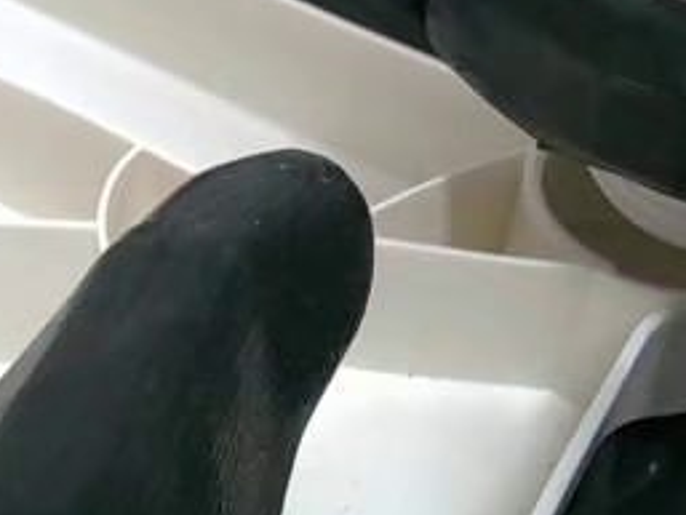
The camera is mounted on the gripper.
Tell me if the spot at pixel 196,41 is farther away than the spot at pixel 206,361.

yes

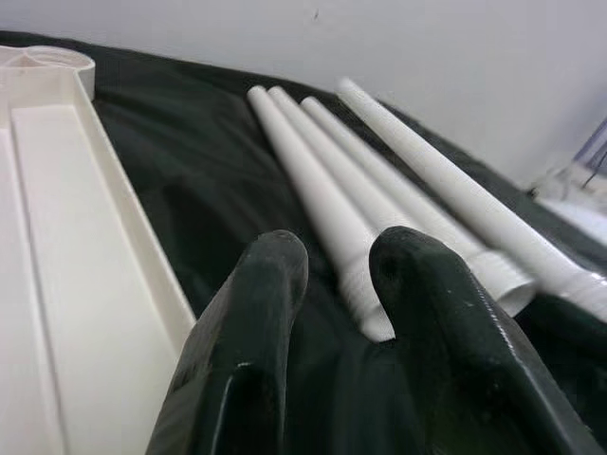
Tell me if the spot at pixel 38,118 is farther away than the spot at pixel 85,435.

yes

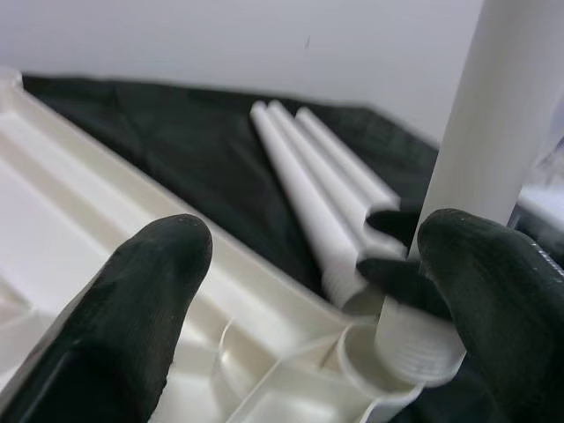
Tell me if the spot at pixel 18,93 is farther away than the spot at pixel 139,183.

yes

